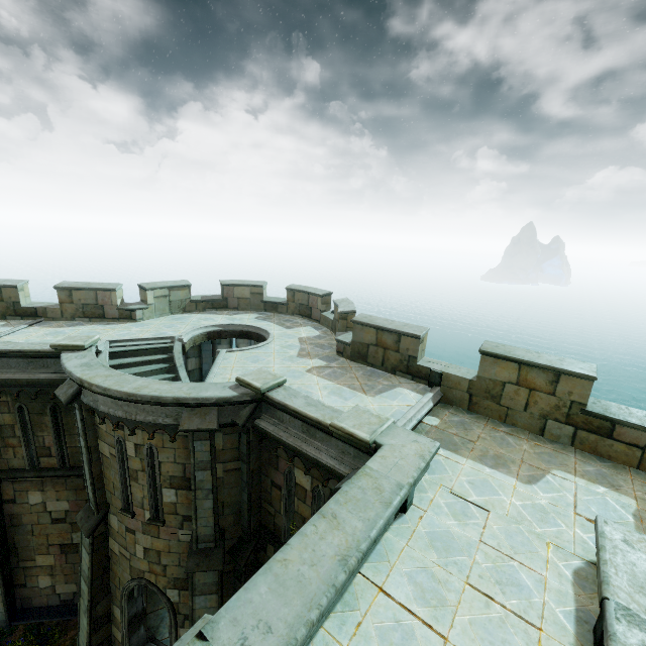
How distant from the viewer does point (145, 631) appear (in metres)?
11.2

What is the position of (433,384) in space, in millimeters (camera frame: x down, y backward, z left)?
(1750, -9258, -3168)

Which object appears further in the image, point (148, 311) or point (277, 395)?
point (148, 311)

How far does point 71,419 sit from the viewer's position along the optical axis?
10.9 m

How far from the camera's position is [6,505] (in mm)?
11305

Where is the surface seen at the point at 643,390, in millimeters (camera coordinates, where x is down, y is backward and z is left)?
(12677, -61000, -60523)

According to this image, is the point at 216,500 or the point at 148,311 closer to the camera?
the point at 216,500

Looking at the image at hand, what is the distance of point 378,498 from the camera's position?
4.95 m

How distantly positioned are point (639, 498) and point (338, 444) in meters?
5.73

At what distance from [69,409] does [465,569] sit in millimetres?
12277

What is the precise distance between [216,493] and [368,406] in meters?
4.74

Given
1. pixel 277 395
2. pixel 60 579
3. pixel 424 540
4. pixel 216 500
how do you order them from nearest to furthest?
1. pixel 424 540
2. pixel 277 395
3. pixel 216 500
4. pixel 60 579

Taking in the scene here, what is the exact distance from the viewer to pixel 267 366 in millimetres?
10094

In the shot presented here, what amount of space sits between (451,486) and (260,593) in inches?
158

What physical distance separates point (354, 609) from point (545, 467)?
16.8 feet

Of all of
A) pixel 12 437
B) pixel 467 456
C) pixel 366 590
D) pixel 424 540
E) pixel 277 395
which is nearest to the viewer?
pixel 366 590

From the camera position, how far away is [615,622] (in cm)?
346

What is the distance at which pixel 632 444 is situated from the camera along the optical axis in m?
6.86

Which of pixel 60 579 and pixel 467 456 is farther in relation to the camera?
pixel 60 579

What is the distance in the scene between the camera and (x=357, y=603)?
4039 mm

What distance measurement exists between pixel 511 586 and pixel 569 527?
6.10ft

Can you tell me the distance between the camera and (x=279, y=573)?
376cm

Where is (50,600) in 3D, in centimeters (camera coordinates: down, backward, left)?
(1041, -1213, 1022)
